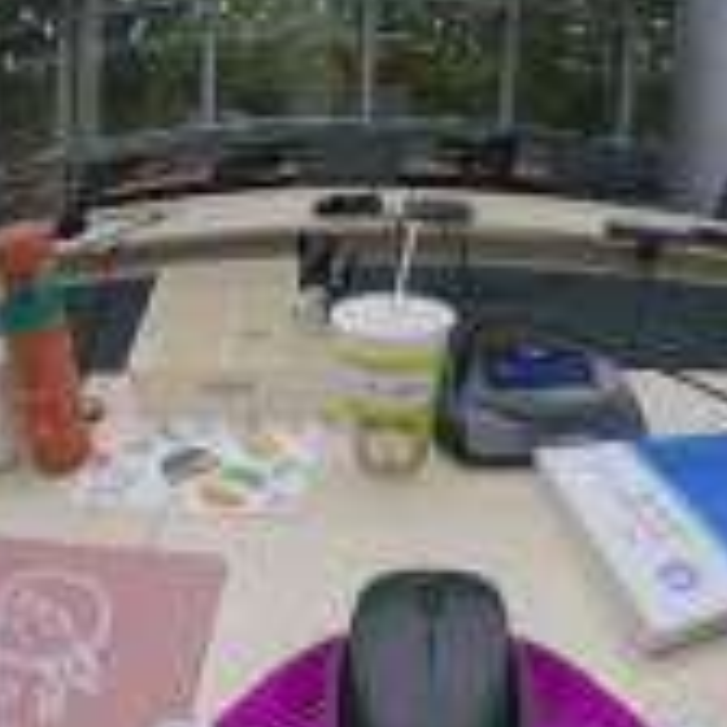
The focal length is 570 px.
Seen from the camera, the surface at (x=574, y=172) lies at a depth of 295.1 cm.
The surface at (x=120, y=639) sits 30.1 cm from the camera.
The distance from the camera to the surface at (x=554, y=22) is 444.7 cm.
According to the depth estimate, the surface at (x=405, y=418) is 42.6 cm from the camera.
